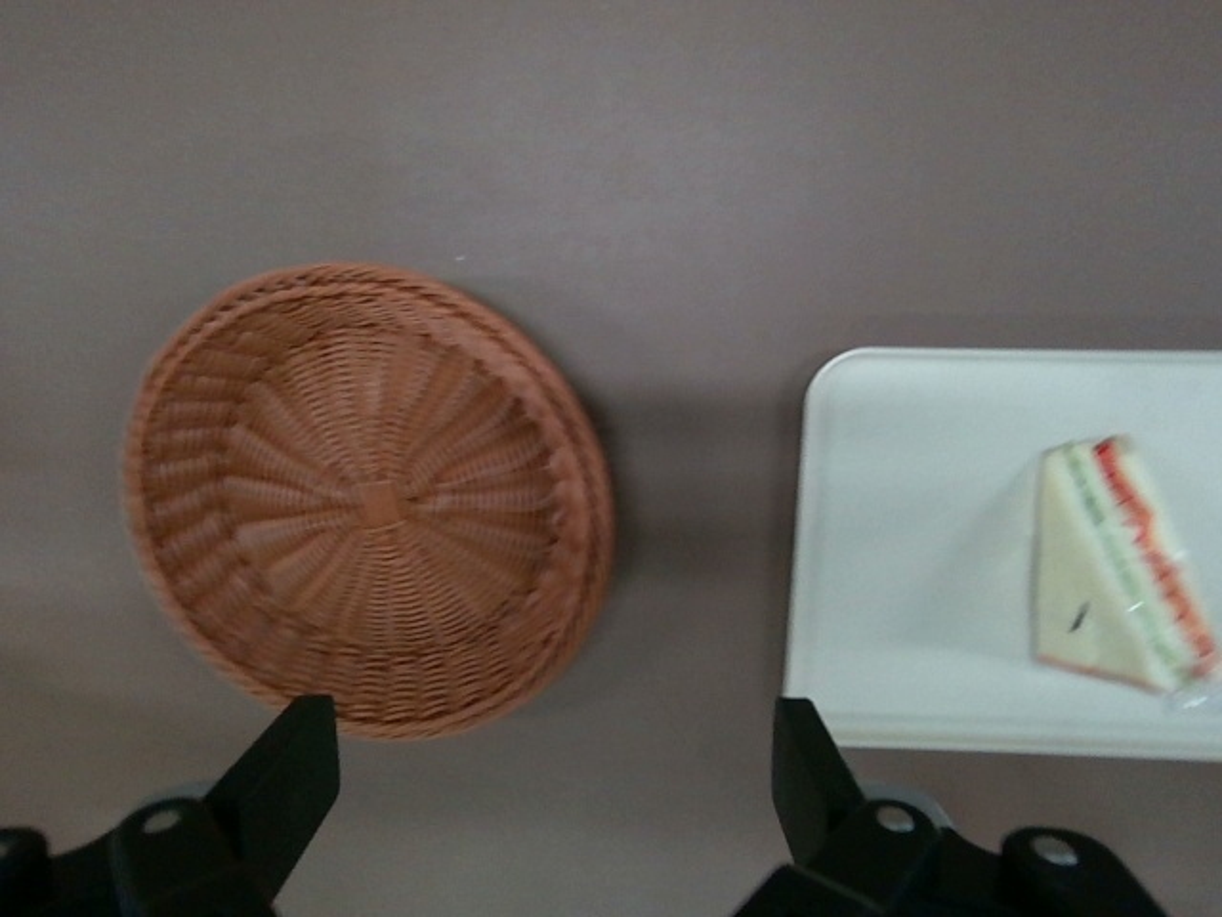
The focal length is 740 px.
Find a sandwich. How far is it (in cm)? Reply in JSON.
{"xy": [1117, 562], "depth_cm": 41.7}
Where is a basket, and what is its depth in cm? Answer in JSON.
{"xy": [363, 501], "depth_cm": 47.7}
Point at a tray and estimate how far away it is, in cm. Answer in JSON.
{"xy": [919, 574], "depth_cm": 47.4}
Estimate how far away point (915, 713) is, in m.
0.498
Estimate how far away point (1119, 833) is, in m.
0.513
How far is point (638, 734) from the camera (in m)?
0.517
